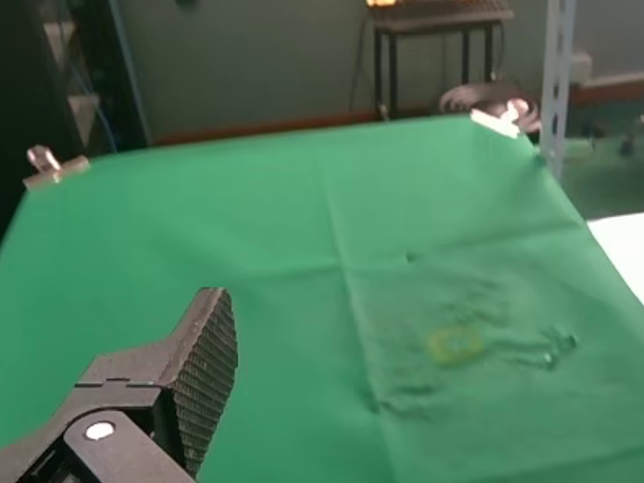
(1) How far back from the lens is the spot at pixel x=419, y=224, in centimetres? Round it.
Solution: 74 centimetres
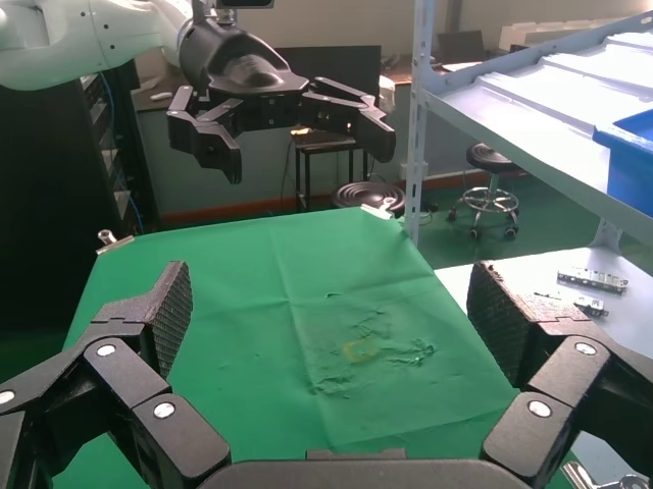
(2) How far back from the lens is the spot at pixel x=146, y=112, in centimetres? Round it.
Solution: 240 centimetres
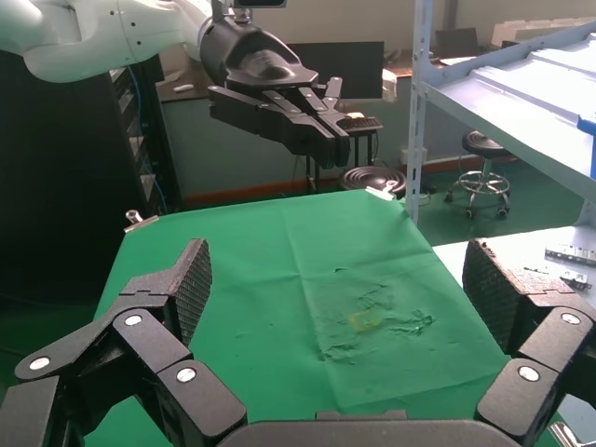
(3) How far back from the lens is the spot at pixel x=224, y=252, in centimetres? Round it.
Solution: 80 centimetres
